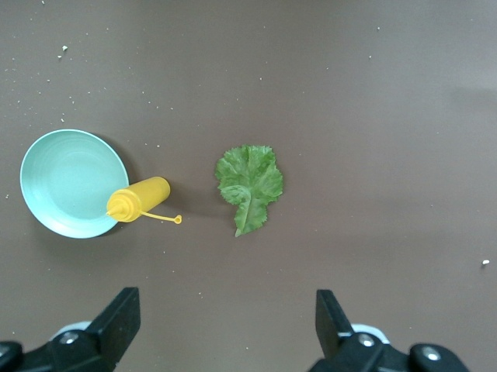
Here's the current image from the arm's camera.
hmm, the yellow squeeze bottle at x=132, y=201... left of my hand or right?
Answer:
Confirmed: left.
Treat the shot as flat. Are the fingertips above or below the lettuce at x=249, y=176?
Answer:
In the shot, the fingertips are below the lettuce at x=249, y=176.
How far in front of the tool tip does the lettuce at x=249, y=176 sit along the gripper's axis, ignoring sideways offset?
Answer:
379 mm.
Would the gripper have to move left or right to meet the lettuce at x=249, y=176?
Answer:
The answer is right.
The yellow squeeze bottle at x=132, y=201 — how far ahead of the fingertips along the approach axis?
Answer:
Still 249 mm.
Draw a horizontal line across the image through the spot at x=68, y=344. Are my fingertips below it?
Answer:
No.
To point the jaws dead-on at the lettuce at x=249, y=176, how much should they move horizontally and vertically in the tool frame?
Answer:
Shift 13 mm right and 36 mm up.
